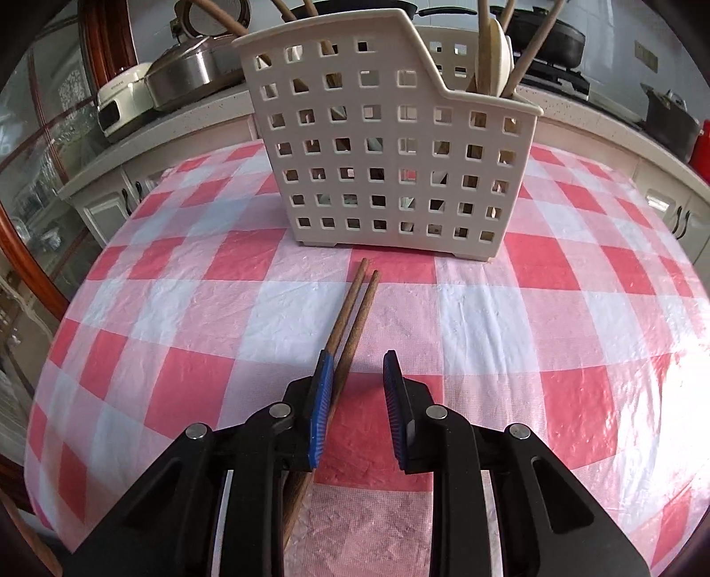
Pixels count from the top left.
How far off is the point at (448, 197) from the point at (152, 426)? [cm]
22.0
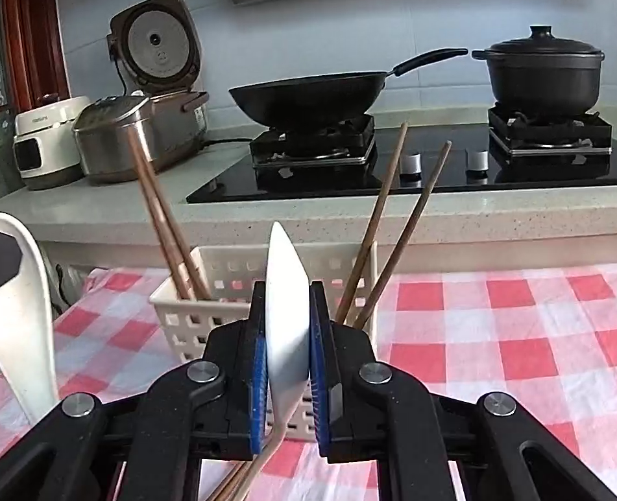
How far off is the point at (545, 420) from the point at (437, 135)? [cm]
66.1
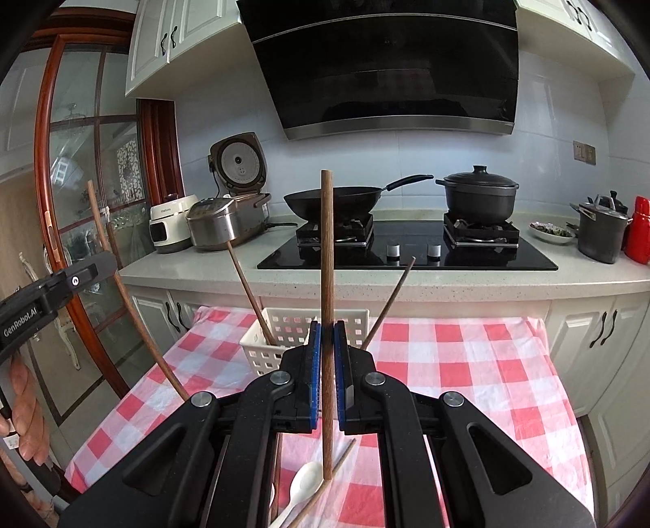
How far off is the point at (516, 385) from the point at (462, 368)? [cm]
10.9
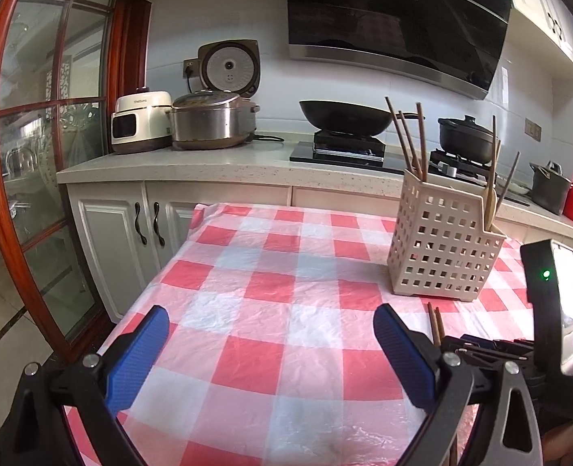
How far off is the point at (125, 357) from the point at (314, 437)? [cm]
15.3
